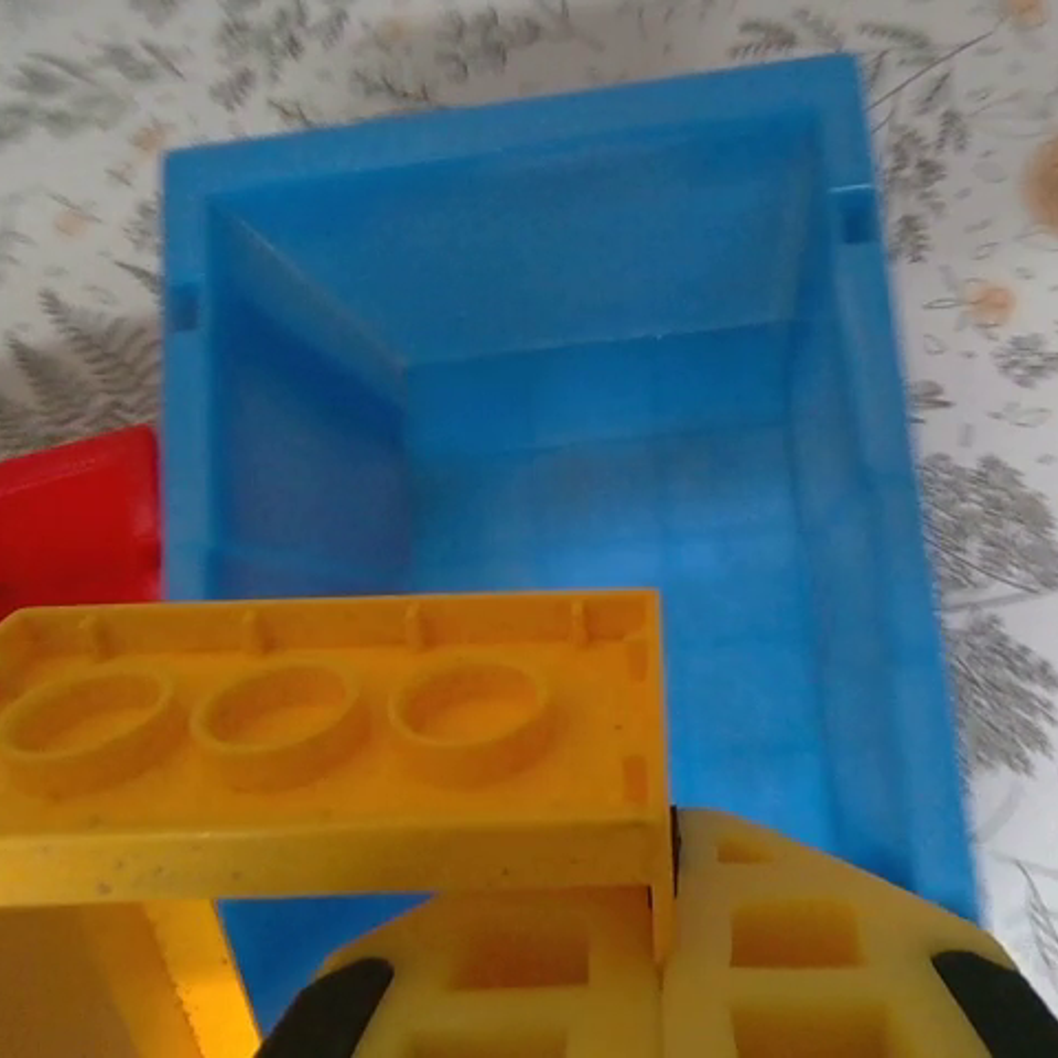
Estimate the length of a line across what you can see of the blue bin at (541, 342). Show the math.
Real size ≈ 14.9 cm
Opposite edges: (169, 591), (915, 484)
Size in the image = sqrt((915 - 169)^2 + (591 - 484)^2) = 754 px
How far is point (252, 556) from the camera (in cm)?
18.8
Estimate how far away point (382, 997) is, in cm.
5.8
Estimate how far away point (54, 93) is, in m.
0.320
